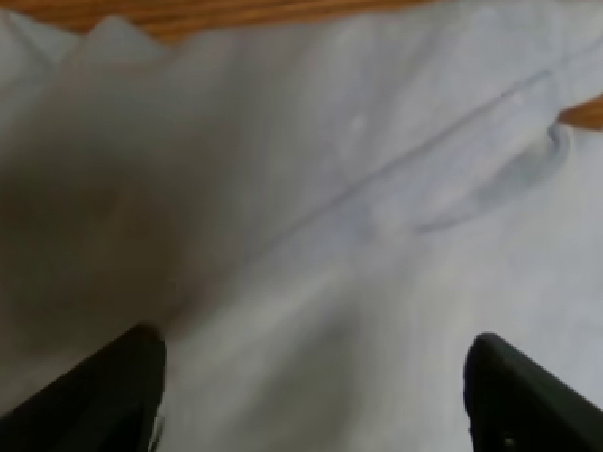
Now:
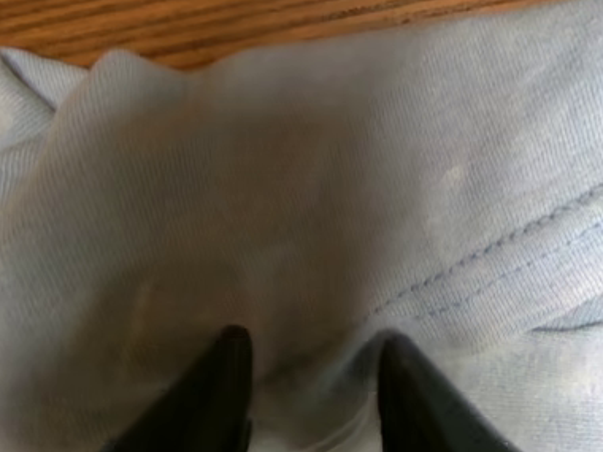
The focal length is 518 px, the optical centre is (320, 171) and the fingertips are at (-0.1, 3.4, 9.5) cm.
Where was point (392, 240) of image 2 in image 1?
[318, 162]
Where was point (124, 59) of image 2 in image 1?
[119, 25]
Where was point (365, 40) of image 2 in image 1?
[298, 21]
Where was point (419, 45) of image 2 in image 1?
[336, 26]
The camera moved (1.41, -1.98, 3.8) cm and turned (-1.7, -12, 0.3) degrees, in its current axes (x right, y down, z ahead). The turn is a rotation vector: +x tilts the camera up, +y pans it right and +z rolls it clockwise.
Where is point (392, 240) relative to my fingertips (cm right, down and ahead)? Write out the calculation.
Match in image 1: (318, 162)
Lens distortion: small
With the camera's turn undone = (318, 162) rotated by (1.7, 12, -0.3) degrees = (428, 146)
Parallax in y = 146 - 240 = -94 px
Pixels from centre = 146 - 171 = -25 px
Depth = (focal length * move down - pixels from centre * move ahead) / parallax = (518 * (-1.98) - (-25) * 3.8) / (-94) = (-1025.64 - (-95)) / (-94) = -930.64 / (-94) = 9.9 cm
Right of the camera = (x - centre x) * depth / focal length = (392 - 320) * 9.9 / 518 = 1.4 cm
Down from the camera = (y - centre y) * depth / focal length = (240 - 171) * 9.9 / 518 = 1.3 cm
Offset = (right, down, depth) - fingertips = (1.4, 1.3, 9.9) - (-0.1, 3.4, 9.5) = (1.5, -2.1, 0.4) cm
Is that point where the fingertips would close? maybe
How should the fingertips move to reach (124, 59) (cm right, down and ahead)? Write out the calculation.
Match in image 1: (119, 25)
Lens distortion: small
With the camera's turn undone = (119, 25) rotated by (1.7, 12, -0.3) degrees = (234, 18)
Parallax in x = 234 - 124 = 110 px
Pixels from centre = 234 - 320 = -86 px
Depth = (focal length * move right - pixels from centre * move ahead) / parallax = (518 * 1.41 - (-86) * 3.8) / 110 = (730.38 - (-326.8)) / 110 = 1057.18 / 110 = 9.6 cm
Right of the camera = (x - centre x) * depth / focal length = (124 - 320) * 9.6 / 518 = -3.6 cm
Down from the camera = (y - centre y) * depth / focal length = (59 - 171) * 9.6 / 518 = -2.1 cm
Offset = (right, down, depth) - fingertips = (-3.6, -2.1, 9.6) - (-0.1, 3.4, 9.5) = (-3.5, -5.5, 0.1) cm
Is that point where the fingertips would close? no
